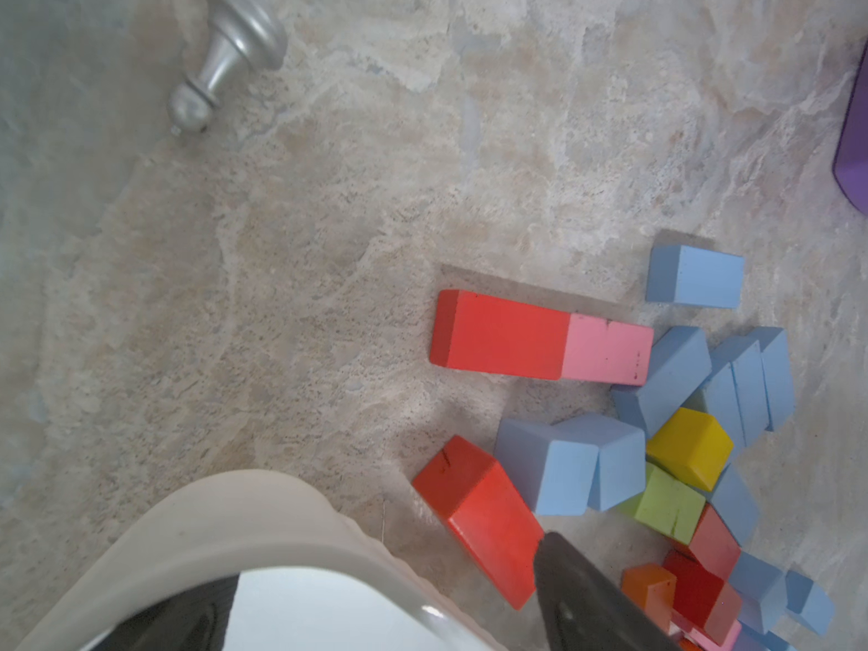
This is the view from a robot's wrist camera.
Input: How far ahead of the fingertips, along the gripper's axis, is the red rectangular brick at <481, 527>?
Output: 2.9 cm
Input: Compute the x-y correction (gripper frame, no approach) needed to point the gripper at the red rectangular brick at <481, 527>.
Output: 3.4 cm to the right; 3.2 cm down
